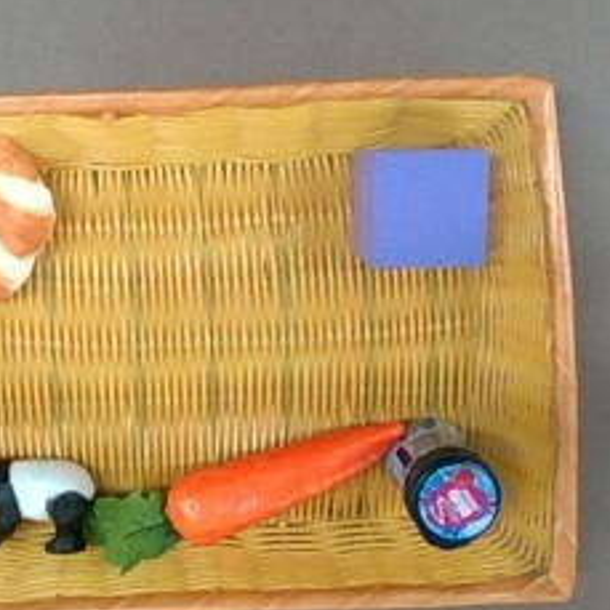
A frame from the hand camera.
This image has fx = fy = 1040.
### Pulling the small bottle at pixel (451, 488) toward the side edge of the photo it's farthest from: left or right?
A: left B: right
A

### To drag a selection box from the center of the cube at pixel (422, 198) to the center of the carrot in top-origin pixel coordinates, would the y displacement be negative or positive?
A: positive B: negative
A

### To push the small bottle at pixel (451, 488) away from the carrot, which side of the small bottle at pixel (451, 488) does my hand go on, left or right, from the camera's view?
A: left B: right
A

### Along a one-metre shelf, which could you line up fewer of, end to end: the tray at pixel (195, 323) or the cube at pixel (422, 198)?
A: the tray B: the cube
A

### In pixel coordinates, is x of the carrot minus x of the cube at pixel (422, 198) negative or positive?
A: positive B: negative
B

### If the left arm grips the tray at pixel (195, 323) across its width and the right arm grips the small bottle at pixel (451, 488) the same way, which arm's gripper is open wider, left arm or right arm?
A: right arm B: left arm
B

